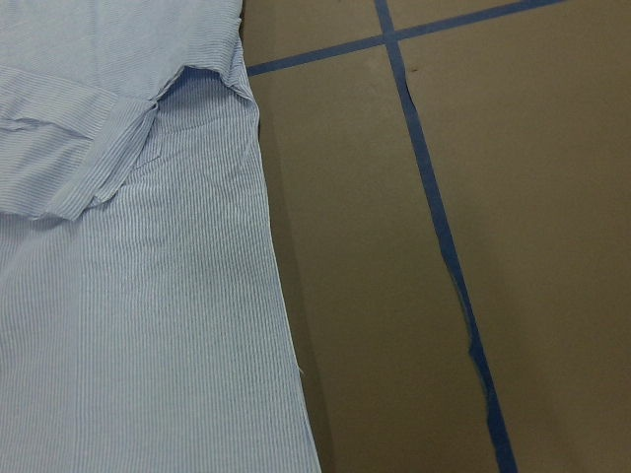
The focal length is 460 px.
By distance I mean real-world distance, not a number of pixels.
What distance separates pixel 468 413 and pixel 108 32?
1.441 feet

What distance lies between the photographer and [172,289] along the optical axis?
0.33 meters

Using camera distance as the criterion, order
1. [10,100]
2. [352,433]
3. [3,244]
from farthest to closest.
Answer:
[10,100] > [3,244] > [352,433]

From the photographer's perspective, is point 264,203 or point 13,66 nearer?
point 264,203

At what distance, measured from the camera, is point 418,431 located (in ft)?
0.90

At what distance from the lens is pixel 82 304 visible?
1.087ft

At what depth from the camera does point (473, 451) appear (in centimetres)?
26.8

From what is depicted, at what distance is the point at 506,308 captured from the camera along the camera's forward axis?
0.955ft

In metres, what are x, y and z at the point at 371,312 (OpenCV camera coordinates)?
(0.036, 0.052, 0.303)

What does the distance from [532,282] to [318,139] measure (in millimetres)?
183

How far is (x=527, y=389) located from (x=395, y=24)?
0.966 feet

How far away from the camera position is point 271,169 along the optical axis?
0.35 metres

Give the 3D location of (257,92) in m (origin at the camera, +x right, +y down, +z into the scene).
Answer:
(-0.049, -0.118, 0.378)

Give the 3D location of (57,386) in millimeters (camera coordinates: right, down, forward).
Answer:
(-179, 105, 314)

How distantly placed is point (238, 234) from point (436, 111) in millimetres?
175

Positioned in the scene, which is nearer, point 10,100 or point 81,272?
point 81,272

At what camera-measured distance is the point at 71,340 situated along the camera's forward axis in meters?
0.33

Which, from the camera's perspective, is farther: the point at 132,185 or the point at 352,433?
the point at 132,185

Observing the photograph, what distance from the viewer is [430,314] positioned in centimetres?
29.7

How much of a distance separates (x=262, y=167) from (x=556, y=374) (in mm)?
244

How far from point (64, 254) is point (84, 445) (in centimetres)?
13.9

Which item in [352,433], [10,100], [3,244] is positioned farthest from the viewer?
[10,100]

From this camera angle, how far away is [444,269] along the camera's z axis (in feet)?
1.00
